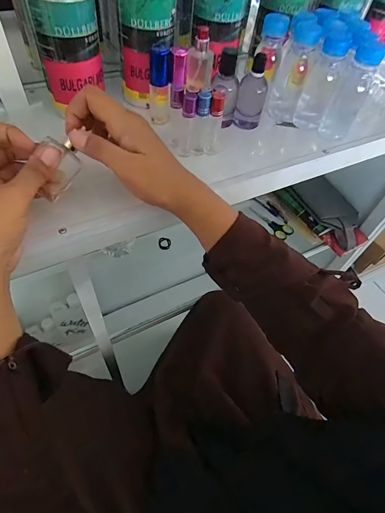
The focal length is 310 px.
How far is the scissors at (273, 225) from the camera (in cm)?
85.0
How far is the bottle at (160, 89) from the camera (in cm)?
40.2
